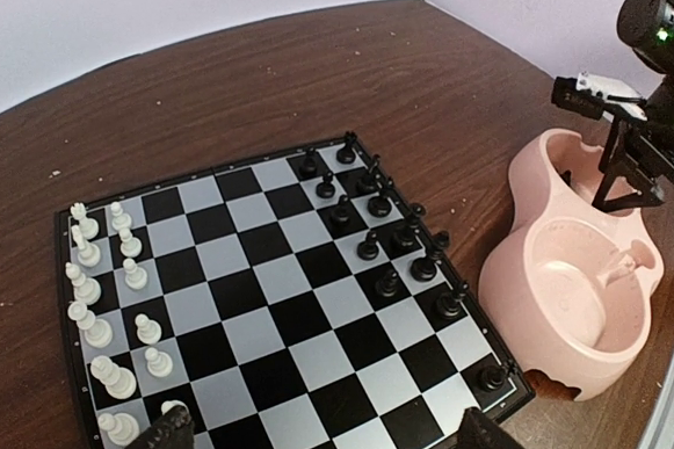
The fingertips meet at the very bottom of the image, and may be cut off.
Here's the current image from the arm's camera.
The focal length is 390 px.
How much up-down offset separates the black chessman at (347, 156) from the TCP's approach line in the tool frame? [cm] Target offset 0.4 cm up.
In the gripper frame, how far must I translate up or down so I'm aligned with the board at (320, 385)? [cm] The gripper should go 9.2 cm down.
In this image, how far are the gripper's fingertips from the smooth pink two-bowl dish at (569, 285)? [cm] 30.0 cm from the fingertips.
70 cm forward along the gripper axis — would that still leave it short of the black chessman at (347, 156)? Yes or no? No
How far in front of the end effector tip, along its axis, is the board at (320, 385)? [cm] About 10.0 cm, forward only.
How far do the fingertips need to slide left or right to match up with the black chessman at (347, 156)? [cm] For the black chessman at (347, 156): 1.7 cm right.
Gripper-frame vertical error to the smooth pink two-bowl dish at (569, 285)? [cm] The gripper should go 8.4 cm down.
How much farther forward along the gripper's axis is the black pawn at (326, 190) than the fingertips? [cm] Roughly 23.3 cm.
